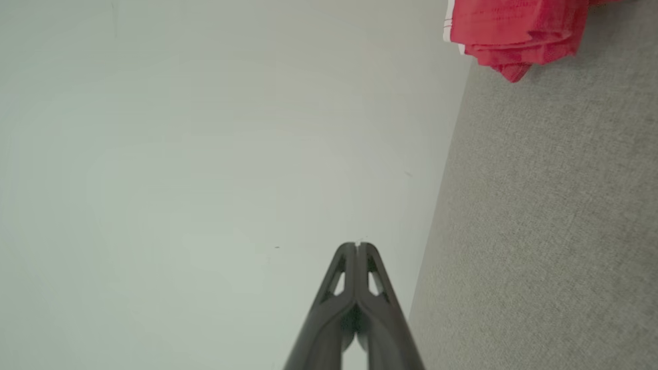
**The garment near column 521, row 12 — depth, in centimeters? Roughly is fine.**
15 centimetres

**Range to the point at column 641, row 38, in centimeters? Roughly is fine.**
14 centimetres

**How far does the camera sit from the point at column 67, row 180, in centimeters? Roughly is fine.**
50 centimetres

**How far does the point at column 115, row 340 lie from the point of view of this shot, in centimeters? Roughly is fine.**
61 centimetres

**Is the point at column 104, row 290 nearer the camera than the point at column 525, row 29, or is it the reverse?**
the point at column 525, row 29

**Depth estimate for the point at column 520, row 229, please. Answer in centimeters. Roughly is fine.**
21 centimetres

